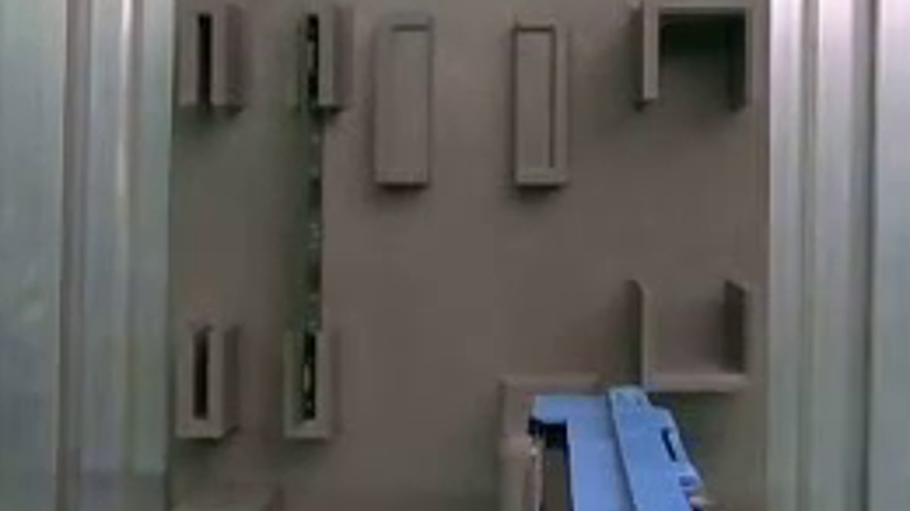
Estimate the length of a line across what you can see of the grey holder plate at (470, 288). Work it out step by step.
Real size: about 20.1 cm
Edges: (169, 300), (756, 306)
Apparent size = sqrt((756 - 169)^2 + (306 - 300)^2) = 587 px
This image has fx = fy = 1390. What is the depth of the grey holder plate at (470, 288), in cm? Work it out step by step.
Depth = focal length * real size / apparent size = 1390 * 20.1 / 587 = 47.6 cm
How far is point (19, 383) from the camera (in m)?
0.486
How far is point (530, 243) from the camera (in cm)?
47.5
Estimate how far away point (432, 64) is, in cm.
47.3
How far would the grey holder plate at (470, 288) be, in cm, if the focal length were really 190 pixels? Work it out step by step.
Depth = focal length * real size / apparent size = 190 * 20.1 / 587 = 6.5 cm
